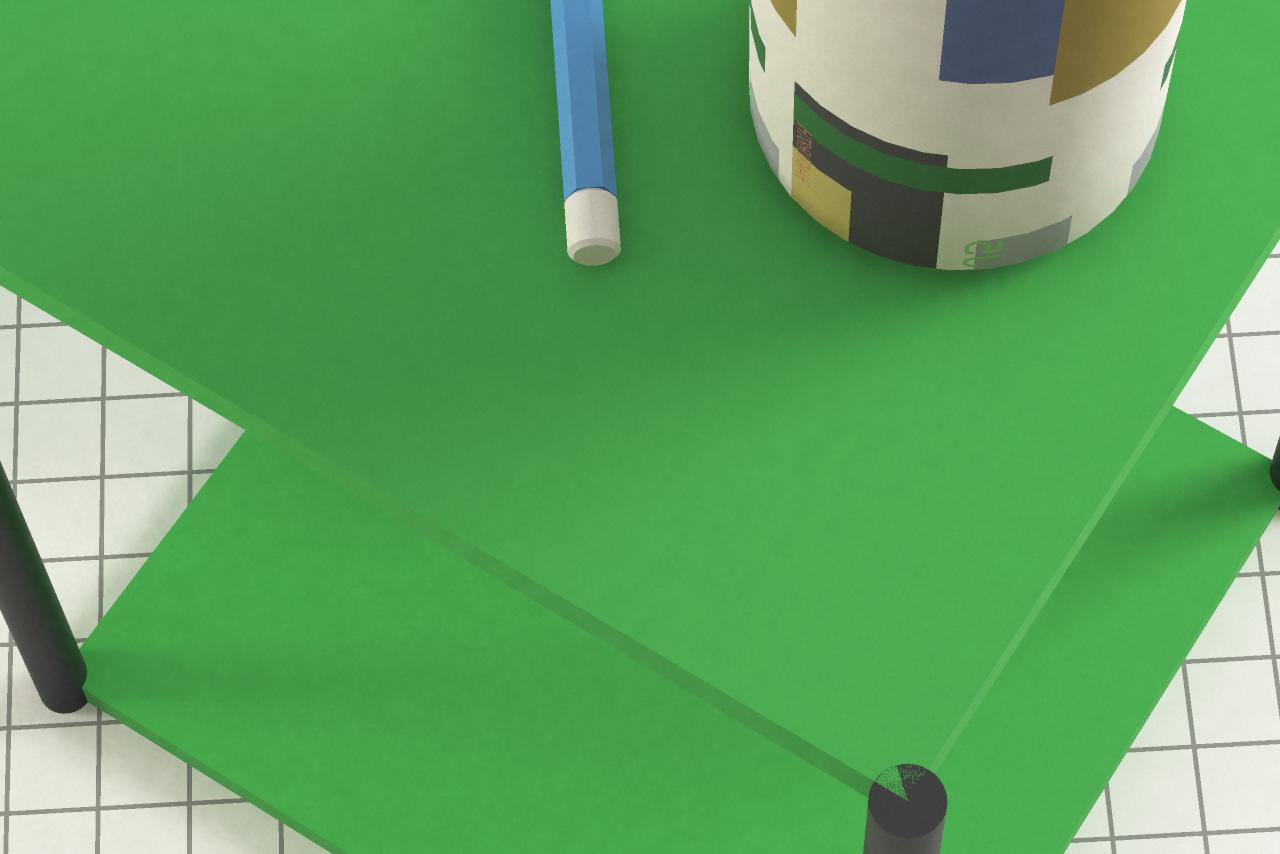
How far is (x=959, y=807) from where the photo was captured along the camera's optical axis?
0.934 meters

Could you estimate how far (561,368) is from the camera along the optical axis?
697 mm

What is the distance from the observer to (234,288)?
70.6 centimetres

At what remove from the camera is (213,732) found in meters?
0.947

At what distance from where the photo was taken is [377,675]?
3.127 feet

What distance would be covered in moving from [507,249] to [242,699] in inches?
10.85

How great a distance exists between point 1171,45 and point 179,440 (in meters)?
0.401

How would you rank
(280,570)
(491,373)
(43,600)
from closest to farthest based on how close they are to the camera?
(491,373) < (43,600) < (280,570)

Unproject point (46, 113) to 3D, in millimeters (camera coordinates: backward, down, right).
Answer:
(-723, -62, -117)

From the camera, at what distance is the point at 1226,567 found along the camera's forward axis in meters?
0.961

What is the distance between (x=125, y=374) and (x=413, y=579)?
10.5 centimetres

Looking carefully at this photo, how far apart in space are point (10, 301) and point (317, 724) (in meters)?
0.158

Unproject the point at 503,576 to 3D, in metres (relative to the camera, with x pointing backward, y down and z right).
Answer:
(-0.686, 0.028, -0.025)

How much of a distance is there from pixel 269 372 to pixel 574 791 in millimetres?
267

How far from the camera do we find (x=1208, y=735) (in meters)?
0.952

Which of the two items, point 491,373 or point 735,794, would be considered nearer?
point 491,373

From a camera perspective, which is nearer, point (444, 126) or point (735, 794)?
point (444, 126)

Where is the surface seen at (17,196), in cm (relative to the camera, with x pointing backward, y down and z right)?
(-71.5, -4.5, -12.1)

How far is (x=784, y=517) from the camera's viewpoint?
2.238 feet

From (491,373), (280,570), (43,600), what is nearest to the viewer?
(491,373)

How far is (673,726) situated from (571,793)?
0.104 ft

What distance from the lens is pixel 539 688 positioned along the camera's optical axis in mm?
951

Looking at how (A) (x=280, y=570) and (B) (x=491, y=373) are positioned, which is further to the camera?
(A) (x=280, y=570)
